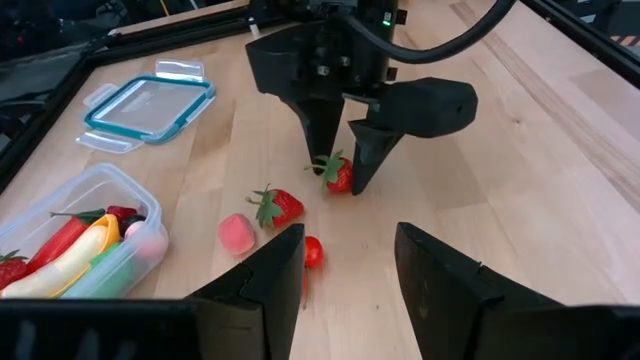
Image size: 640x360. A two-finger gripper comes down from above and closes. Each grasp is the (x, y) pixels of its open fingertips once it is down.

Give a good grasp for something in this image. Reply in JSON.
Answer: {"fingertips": [[275, 246], [287, 187]]}

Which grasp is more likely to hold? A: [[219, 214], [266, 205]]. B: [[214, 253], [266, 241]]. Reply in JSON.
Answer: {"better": "B", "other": "misses"}

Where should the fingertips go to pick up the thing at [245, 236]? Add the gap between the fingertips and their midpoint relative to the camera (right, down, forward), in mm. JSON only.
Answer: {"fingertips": [[240, 206], [241, 280]], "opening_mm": 74, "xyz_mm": [-69, 48, 274]}

